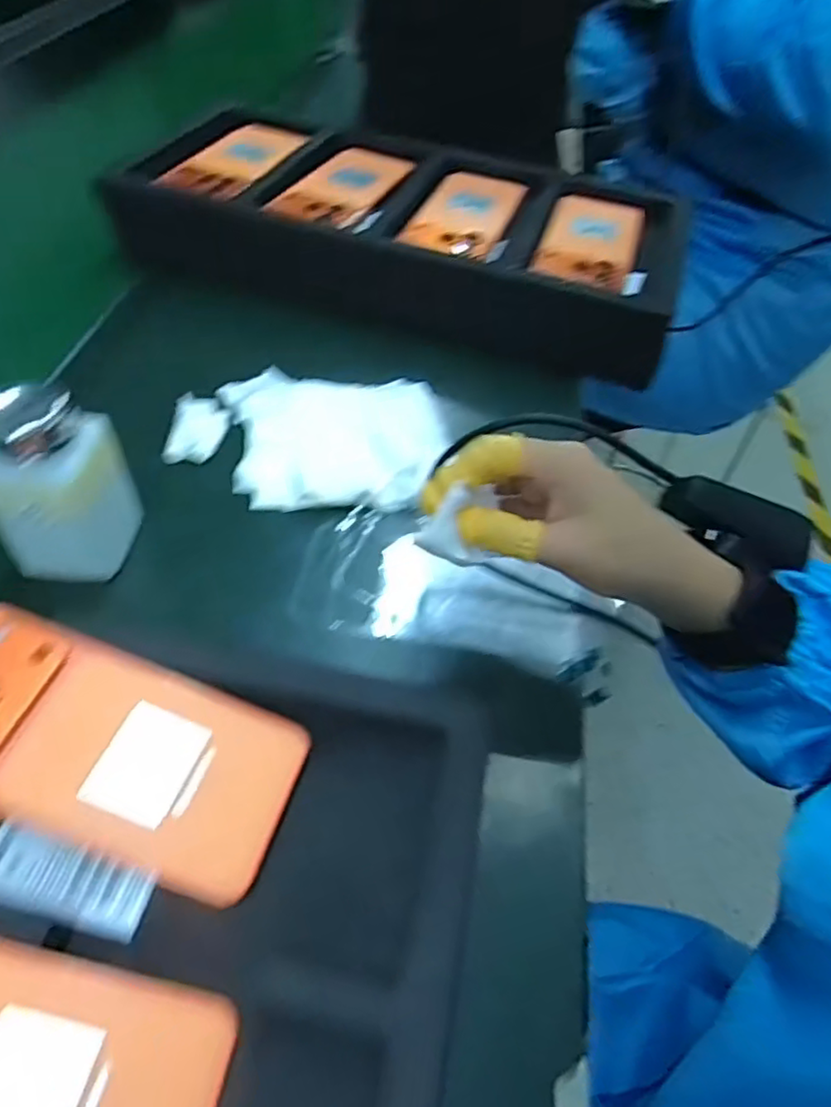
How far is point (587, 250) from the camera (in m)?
0.57
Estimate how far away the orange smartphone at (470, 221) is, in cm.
59.0
